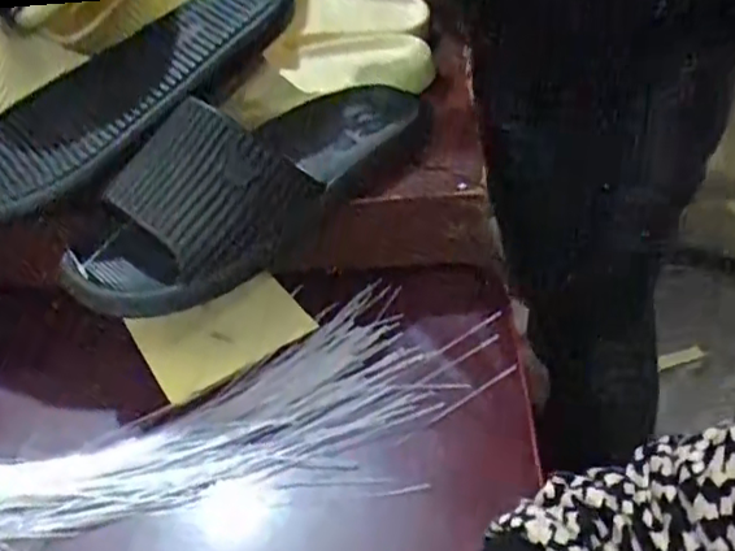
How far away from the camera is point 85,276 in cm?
47.6

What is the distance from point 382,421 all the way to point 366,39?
32.4 centimetres

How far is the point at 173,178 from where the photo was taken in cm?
47.2

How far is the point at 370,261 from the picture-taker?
545 millimetres

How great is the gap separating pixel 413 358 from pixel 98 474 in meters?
0.211

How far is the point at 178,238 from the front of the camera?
0.471 metres

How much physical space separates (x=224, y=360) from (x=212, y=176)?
14.9 cm

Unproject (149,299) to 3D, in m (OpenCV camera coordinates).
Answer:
(-0.136, 0.015, 0.468)

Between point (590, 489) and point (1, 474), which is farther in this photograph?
point (1, 474)

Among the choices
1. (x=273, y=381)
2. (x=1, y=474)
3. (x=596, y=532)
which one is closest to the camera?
(x=596, y=532)

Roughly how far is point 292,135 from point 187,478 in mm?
264

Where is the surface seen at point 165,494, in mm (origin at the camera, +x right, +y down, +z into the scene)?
(-121, 131, 449)

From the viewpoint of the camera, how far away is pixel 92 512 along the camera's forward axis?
44.2 centimetres

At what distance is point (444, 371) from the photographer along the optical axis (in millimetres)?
499

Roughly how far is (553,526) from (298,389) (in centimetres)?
21.5

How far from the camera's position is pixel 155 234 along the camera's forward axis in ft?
1.537

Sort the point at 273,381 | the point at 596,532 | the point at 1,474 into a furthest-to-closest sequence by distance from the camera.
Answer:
the point at 273,381
the point at 1,474
the point at 596,532

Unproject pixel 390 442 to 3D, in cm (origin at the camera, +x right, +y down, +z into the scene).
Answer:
(1.4, 10.4, 46.6)

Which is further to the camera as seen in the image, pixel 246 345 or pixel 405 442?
pixel 246 345

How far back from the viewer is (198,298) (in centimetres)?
47.0

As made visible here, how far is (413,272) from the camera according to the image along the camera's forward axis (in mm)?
544

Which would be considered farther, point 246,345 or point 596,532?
point 246,345

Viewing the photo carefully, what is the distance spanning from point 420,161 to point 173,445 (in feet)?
0.843
